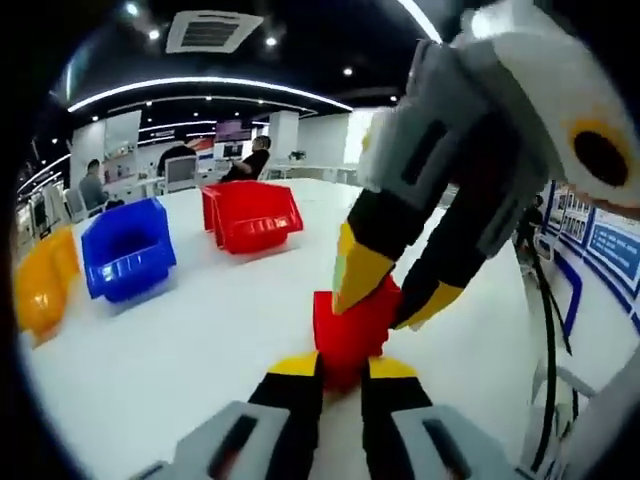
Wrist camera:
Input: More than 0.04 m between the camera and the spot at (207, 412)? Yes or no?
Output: yes
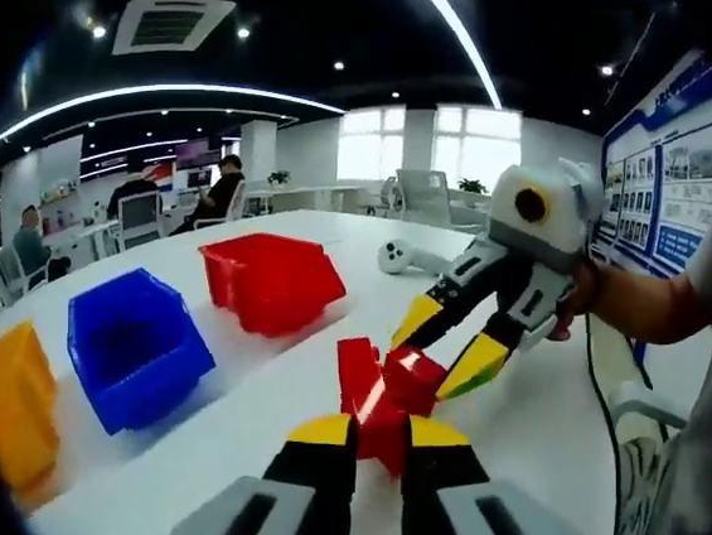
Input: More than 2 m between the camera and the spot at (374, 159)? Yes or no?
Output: yes
